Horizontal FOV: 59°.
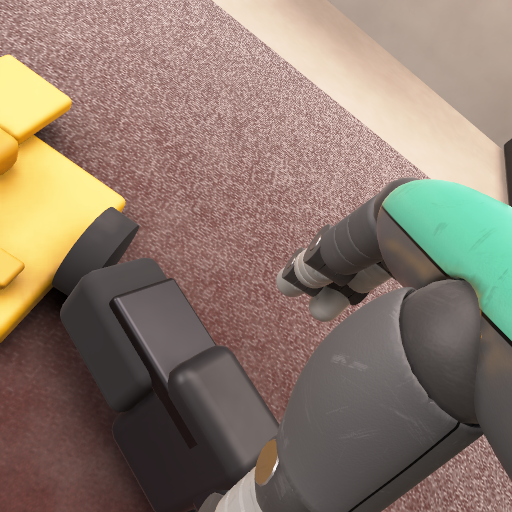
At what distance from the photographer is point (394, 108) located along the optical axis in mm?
1034

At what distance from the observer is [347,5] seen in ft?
6.070

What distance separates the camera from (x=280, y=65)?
0.847 m

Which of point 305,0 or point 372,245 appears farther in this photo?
point 305,0

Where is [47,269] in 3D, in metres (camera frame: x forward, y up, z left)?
(0.387, -0.012, 0.180)

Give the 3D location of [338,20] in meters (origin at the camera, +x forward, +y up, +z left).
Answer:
(1.144, 0.600, -0.210)

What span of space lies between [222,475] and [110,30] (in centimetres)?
61.6

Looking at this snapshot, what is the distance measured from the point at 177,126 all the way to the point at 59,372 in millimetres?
365

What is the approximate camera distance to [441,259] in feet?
0.341

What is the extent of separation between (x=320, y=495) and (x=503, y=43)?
2.093 meters

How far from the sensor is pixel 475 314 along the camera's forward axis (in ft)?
0.287

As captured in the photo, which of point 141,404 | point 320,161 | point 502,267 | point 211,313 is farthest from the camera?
point 320,161

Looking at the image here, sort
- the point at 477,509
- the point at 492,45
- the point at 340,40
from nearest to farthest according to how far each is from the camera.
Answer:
1. the point at 477,509
2. the point at 340,40
3. the point at 492,45

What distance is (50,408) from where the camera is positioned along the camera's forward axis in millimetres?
359

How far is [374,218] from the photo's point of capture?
0.163 m

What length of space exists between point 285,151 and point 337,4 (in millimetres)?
1476

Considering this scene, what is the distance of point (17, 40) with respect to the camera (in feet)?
1.786

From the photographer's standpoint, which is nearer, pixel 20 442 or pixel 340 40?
pixel 20 442

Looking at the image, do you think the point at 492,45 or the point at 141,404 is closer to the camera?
the point at 141,404

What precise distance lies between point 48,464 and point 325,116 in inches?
27.82

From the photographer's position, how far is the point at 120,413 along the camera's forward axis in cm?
35.7

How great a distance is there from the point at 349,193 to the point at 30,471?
58.2cm

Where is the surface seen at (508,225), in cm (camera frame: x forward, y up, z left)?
(9.8, 0.7, -5.5)
